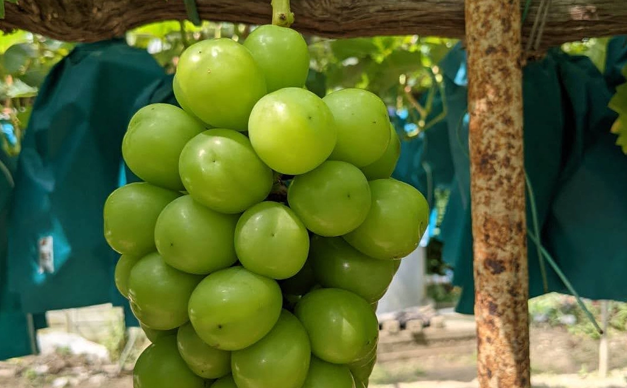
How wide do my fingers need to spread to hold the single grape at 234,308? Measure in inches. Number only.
1.1
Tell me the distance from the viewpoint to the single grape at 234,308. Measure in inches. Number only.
10.7
